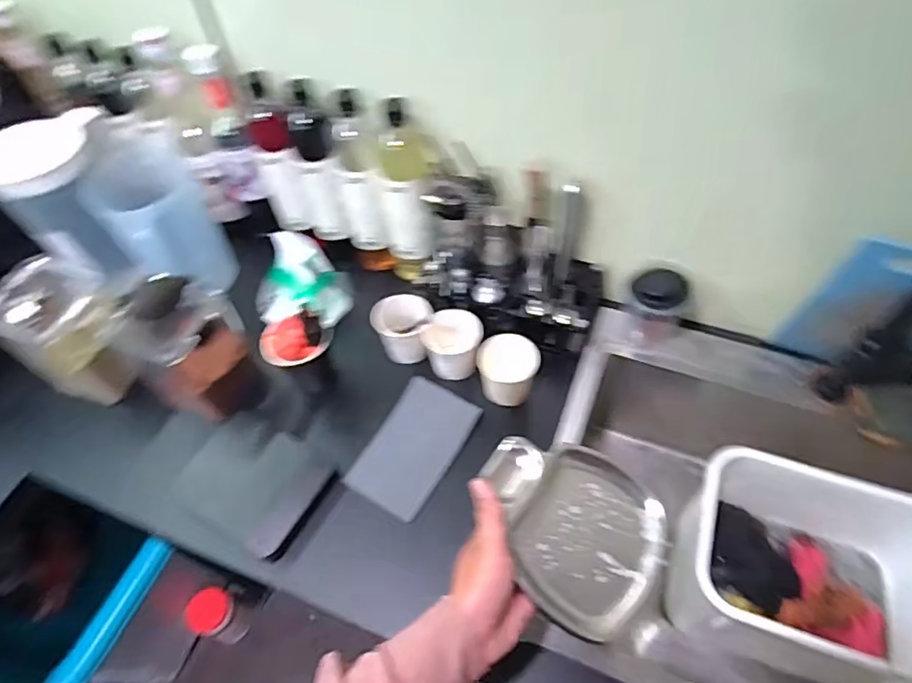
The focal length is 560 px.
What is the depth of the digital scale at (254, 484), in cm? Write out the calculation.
Endpoints: (197, 451), (300, 523)
True span ≈ 15.0 cm
Apparent span = sqrt((300 - 197)^2 + (523 - 451)^2) = 126 px
Distance = focal length * true span / apparent span = 560 * 15.0 / 126 = 66.7 cm
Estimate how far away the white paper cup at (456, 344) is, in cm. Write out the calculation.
Endpoints: (452, 308), (452, 381)
True span ≈ 9.5 cm
Apparent span = 381 - 308 = 73 px
Distance = focal length * true span / apparent span = 560 * 9.5 / 73 = 72.9 cm
